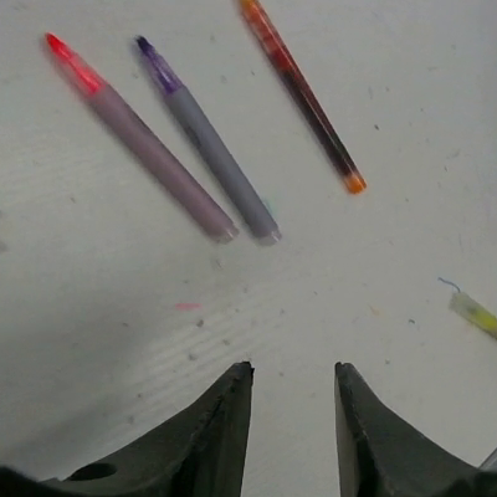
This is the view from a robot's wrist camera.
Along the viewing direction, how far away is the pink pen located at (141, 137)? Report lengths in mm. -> roughly 198mm
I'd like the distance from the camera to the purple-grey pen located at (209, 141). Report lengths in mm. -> roughly 216mm
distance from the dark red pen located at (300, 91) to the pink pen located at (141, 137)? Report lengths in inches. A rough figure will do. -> roughly 4in
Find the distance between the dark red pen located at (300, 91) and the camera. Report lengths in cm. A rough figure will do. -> roughly 25cm
